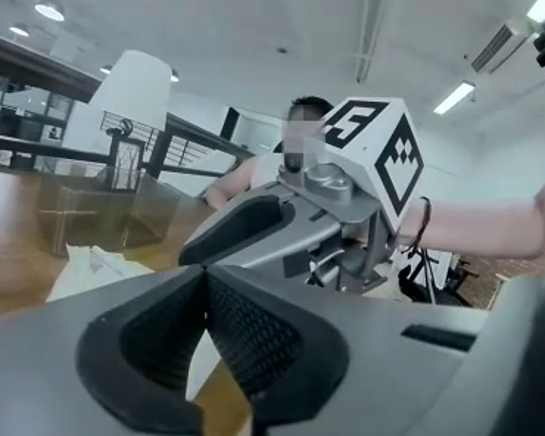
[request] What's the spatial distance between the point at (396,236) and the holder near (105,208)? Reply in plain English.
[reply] About 1.0 ft apart.
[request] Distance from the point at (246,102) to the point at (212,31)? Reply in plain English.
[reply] ~6.7 ft
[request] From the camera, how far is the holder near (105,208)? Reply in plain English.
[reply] It's about 0.8 ft away.
